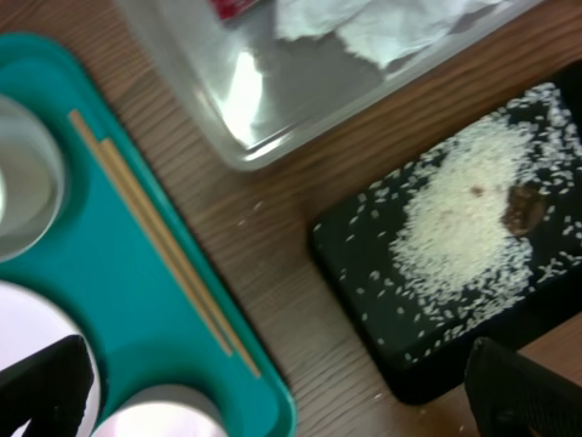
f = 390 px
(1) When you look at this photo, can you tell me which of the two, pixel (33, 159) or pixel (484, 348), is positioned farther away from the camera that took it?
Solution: Farther: pixel (33, 159)
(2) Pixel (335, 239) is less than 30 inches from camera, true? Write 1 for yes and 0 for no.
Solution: 1
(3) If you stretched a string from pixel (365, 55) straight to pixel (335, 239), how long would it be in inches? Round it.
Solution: About 6 inches, straight-line.
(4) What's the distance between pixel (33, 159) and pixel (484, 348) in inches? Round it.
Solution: Straight line: 12 inches.
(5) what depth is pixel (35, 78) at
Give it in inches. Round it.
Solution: It's about 12 inches away.
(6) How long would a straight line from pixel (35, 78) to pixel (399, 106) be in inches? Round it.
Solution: Estimated: 12 inches.
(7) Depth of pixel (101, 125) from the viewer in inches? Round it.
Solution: Roughly 12 inches from the viewpoint.
